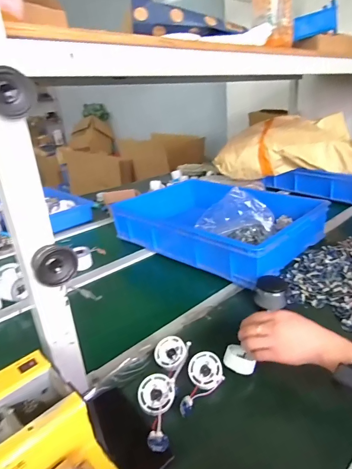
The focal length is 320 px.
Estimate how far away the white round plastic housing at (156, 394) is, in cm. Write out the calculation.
Opposite edges: (156, 373), (156, 416)
Actual size: about 6.7 cm
Size in pixels = 416 - 373 = 43 px
Distance = focal length * actual size / size in pixels = 320 * 6.7 / 43 = 49.9 cm
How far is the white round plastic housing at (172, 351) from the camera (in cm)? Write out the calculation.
Opposite edges: (170, 335), (169, 371)
Actual size: about 6.4 cm
Size in pixels = sqrt((170 - 169)^2 + (371 - 335)^2) = 36 px
Distance = focal length * actual size / size in pixels = 320 * 6.4 / 36 = 56.9 cm
